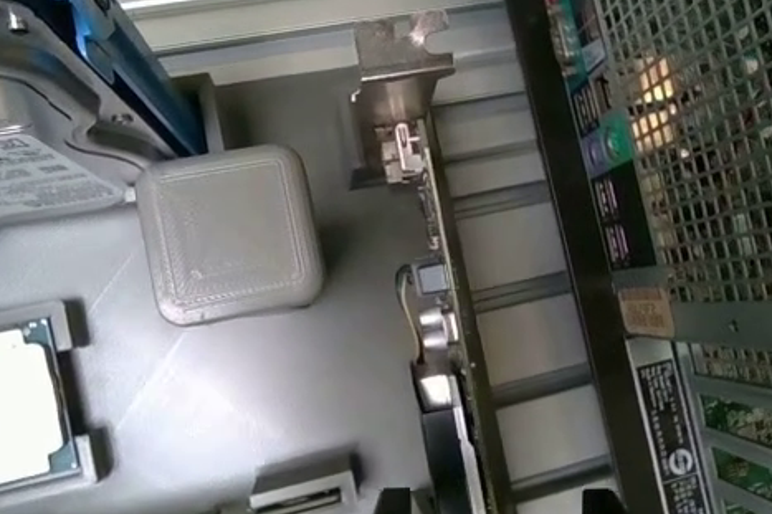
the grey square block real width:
1.1 inches
